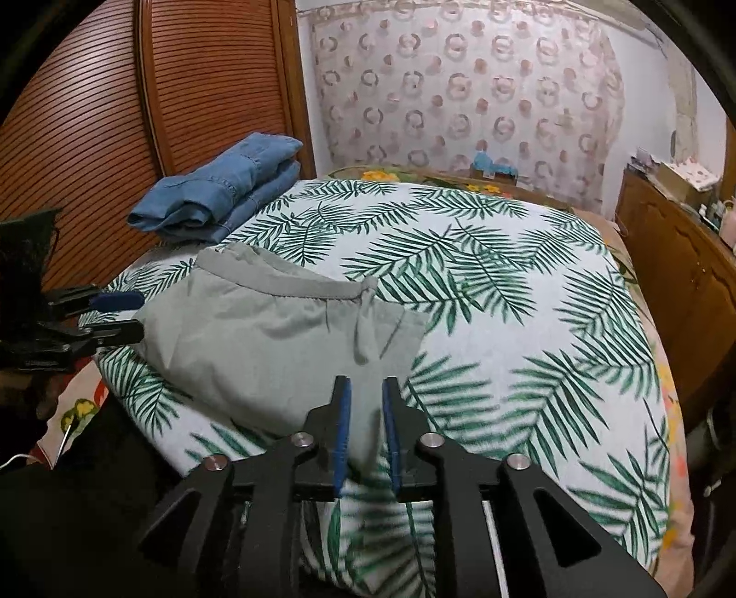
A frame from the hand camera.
Tell which is farther away: point (508, 241) or point (534, 126). Tell me briefly. -> Probably point (534, 126).
Checking: how far is point (597, 242) from point (534, 126)? A rough figure will do. Tell me briefly. -> Roughly 1679 mm.
For this image, determine the depth of point (378, 149). A rough figure will do. Tell me briefly. -> It's about 1891 mm away.
If you stretched a string from point (472, 319) straight to point (486, 311), how long would it be? A rough figure will do. Tell me briefly. -> Just about 17 mm.
Which is the more faraway one, point (486, 311) or point (417, 465)? Tell me briefly. -> Point (486, 311) is more distant.
